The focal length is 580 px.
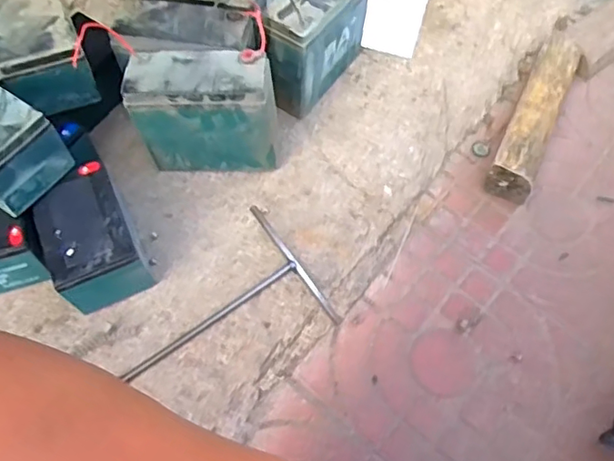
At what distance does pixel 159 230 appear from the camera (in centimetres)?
81.2

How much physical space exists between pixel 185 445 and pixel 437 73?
2.829 ft

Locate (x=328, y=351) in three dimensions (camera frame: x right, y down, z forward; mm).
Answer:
(29, 160, 765)

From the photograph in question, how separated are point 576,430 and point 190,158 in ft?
2.045

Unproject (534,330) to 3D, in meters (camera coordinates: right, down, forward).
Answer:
(0.308, 0.135, 0.777)

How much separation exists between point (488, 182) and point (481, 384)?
0.300 m

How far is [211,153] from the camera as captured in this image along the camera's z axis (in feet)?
2.664

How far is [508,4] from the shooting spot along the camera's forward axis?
1.059 m

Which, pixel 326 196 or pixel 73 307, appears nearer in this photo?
pixel 73 307

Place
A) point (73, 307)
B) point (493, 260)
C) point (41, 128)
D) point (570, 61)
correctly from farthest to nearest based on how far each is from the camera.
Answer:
1. point (570, 61)
2. point (493, 260)
3. point (73, 307)
4. point (41, 128)

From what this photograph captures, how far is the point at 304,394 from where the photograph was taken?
2.430ft

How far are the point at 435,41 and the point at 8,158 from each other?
2.291 ft

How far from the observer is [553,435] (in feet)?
2.326

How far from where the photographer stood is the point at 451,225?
2.832 ft

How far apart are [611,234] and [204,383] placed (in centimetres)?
62.5

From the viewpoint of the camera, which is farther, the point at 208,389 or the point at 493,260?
the point at 493,260

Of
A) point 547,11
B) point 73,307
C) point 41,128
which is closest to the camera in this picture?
point 41,128

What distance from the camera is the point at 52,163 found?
70.7 cm

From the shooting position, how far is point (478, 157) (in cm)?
92.8

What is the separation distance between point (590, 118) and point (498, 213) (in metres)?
0.265

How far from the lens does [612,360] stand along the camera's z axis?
2.477 ft

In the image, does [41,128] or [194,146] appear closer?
[41,128]

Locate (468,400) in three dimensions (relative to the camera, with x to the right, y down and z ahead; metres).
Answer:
(0.205, 0.215, 0.727)
